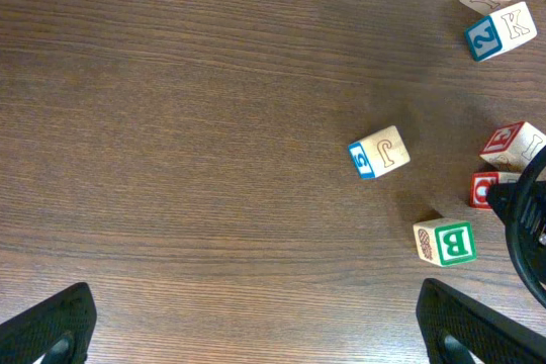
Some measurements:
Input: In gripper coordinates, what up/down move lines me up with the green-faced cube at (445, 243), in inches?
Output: The gripper should go 3.0in down.
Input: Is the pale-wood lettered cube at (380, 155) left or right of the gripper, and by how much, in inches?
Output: Close to 3.6in to the right.
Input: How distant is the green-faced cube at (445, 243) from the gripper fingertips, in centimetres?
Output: roughly 20.7cm
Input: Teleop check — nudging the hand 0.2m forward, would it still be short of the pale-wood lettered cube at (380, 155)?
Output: No.
